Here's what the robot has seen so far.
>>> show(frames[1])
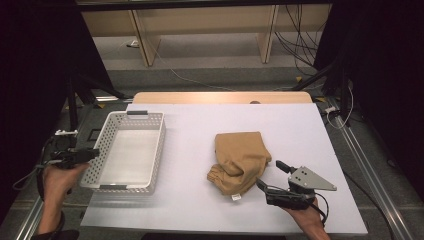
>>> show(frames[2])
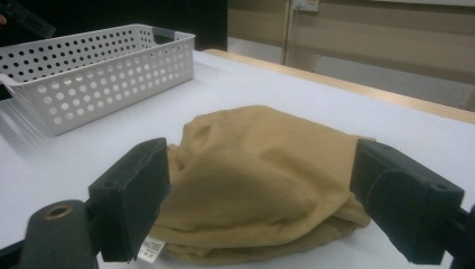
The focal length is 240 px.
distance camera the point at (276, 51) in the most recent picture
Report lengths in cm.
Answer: 192.9 centimeters
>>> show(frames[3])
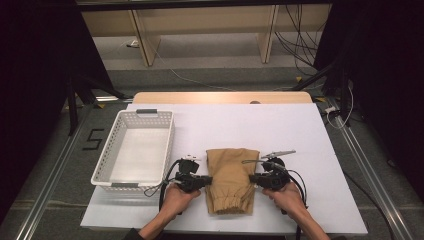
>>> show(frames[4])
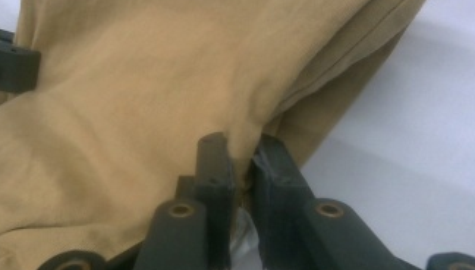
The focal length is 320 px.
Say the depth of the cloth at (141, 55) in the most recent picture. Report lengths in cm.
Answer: 14.1 centimeters
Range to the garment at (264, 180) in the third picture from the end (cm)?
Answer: 17.8 centimeters
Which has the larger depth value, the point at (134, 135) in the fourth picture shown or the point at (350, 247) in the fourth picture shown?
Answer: the point at (134, 135) in the fourth picture shown
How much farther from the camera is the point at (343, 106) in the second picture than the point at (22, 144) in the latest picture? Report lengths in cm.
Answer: 26.2 centimeters
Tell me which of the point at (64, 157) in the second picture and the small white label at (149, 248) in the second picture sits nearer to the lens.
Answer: the small white label at (149, 248) in the second picture
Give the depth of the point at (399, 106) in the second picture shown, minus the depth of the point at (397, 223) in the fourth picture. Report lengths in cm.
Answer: 28.7 centimeters
